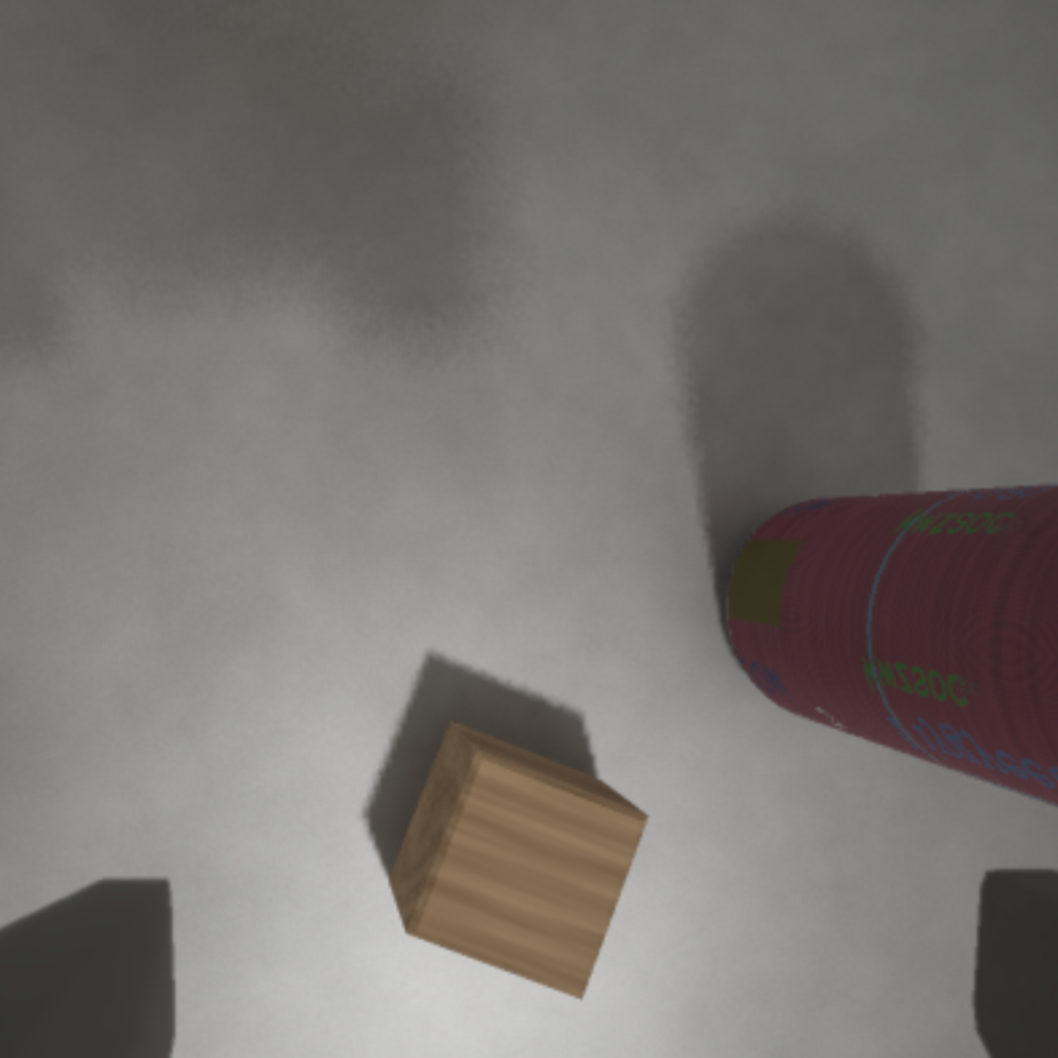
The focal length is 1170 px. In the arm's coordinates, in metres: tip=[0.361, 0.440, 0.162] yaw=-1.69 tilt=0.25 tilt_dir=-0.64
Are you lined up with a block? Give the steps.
Block: pixel (514, 859)
Where the gripper would land: (383, 685)
Error right in the picture ≈ 0.023 m
Error up in the picture ≈ -0.030 m
Picture right, in the arm's axes = (cos(yaw), sin(yaw)) = (cos(-1.69), sin(-1.69)) = (-0.119, -0.993)
Picture up, in the arm's axes = (-sin(yaw), cos(yaw)) = (0.993, -0.119)
Move = error right × picture right + error up × picture up = 0.023 × (-0.119, -0.993) + (-0.030) × (0.993, -0.119) = (-0.033, -0.019) m
New position = tip + move = (0.361, 0.440) + (-0.033, -0.019) = (0.328, 0.421) m
Length of the move = √((-0.033)² + (-0.019)²) = 0.038 m
Lined up (within 0.02 m)? 0.038 ≥ 0.02, so no
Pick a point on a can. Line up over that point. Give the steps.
Can: pixel (989, 635)
Where the gripper would land: (383, 685)
Error right in the picture ≈ 0.081 m
Error up in the picture ≈ 0.019 m
Picture right, in the arm's axes = (cos(yaw), sin(yaw)) = (cos(-1.69), sin(-1.69)) = (-0.119, -0.993)
Picture up, in the arm's axes = (-sin(yaw), cos(yaw)) = (0.993, -0.119)
Move = error right × picture right + error up × picture up = 0.081 × (-0.119, -0.993) + 0.019 × (0.993, -0.119) = (0.009, -0.083) m
New position = tip + move = (0.361, 0.440) + (0.009, -0.083) = (0.370, 0.357) m
Length of the move = √(0.009² + (-0.083)²) = 0.083 m
Lined up before moving (within 0.02 m)? 0.083 ≥ 0.02, so no
